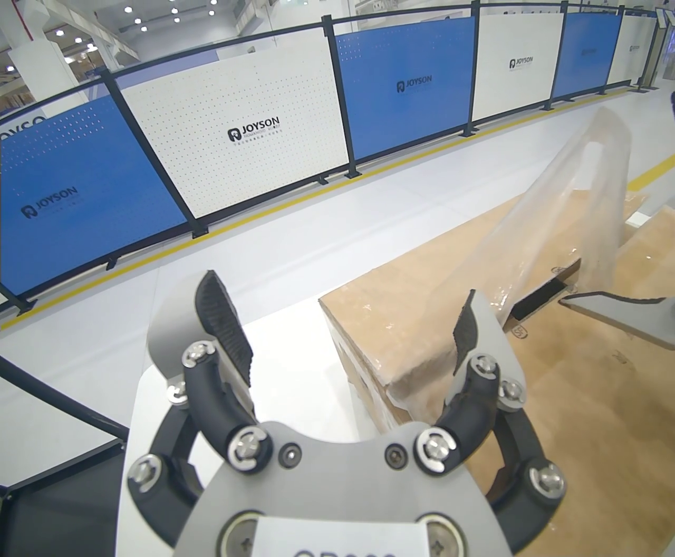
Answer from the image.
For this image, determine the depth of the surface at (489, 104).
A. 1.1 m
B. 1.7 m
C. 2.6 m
C. 2.6 m
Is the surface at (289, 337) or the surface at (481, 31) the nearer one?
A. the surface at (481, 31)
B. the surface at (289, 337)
B. the surface at (289, 337)
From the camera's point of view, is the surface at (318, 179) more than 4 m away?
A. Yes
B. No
B. No
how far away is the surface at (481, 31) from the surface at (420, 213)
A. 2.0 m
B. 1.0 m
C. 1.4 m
A. 2.0 m
